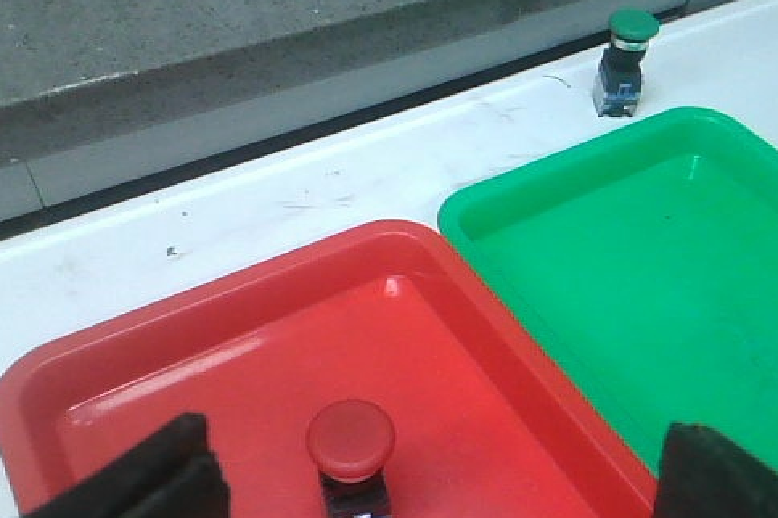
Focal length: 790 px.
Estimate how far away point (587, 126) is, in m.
0.629
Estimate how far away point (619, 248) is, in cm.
53.2
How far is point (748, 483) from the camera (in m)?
0.088
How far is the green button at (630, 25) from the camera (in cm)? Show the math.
Physical size ≈ 3.7 cm
Opposite edges: (610, 25), (658, 25)
Apparent size = 658 − 610 = 48 px
Depth = focal length × physical size / apparent size = 790 × 3.7 / 48 = 60.9 cm
